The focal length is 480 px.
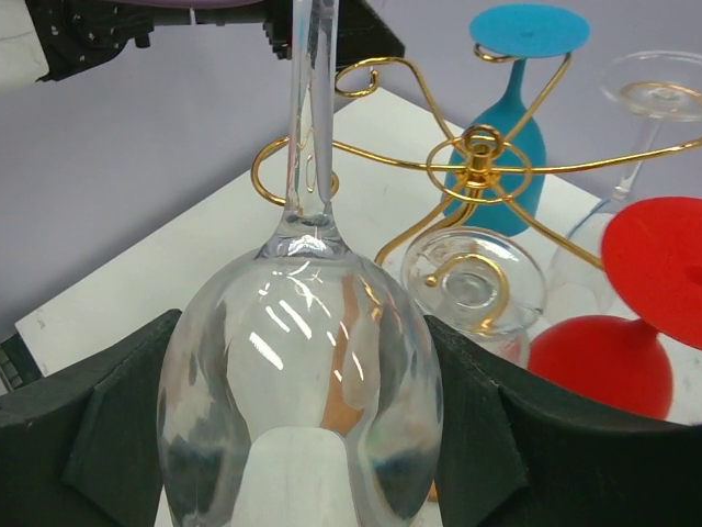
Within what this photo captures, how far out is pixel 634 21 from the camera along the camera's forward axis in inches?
21.13

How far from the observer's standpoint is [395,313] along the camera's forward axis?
0.104 m

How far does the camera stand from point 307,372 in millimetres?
91

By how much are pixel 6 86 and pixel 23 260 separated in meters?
0.411

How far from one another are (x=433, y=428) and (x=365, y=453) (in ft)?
0.060

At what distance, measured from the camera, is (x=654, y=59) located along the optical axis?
0.956 ft

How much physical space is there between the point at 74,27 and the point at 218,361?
25.5 centimetres

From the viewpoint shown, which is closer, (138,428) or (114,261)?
(138,428)

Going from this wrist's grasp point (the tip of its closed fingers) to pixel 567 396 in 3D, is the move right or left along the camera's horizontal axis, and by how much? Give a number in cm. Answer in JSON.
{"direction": "right", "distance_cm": 5.4}

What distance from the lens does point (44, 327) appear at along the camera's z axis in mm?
586

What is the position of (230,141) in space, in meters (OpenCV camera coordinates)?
(-0.184, -0.187, 0.713)

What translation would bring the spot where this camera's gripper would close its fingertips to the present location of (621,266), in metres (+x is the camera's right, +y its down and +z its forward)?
(0.123, -0.017, 0.049)

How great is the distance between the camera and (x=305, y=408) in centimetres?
8.9

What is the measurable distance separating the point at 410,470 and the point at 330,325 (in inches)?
1.32

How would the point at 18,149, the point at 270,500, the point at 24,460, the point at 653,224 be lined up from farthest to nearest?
the point at 18,149, the point at 653,224, the point at 270,500, the point at 24,460

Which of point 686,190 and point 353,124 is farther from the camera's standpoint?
point 353,124

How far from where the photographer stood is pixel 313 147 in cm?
9.5

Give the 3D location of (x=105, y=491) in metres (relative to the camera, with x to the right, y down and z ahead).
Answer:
(-0.046, 0.043, 0.085)

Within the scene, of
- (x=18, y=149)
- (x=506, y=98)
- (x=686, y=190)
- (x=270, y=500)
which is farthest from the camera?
(x=686, y=190)

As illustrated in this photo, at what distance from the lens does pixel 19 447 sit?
58 mm

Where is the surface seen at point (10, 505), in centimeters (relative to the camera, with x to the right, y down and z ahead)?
(-4.4, 3.2, 5.8)

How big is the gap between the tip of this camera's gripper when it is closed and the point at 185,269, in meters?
0.532

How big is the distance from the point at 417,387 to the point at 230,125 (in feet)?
2.194

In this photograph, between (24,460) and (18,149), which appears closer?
(24,460)

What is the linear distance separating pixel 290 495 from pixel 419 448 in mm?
29

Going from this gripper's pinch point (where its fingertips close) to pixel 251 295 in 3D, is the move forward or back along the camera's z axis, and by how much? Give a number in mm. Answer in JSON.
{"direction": "back", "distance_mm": 51}

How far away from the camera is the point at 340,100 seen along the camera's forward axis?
84.8 cm
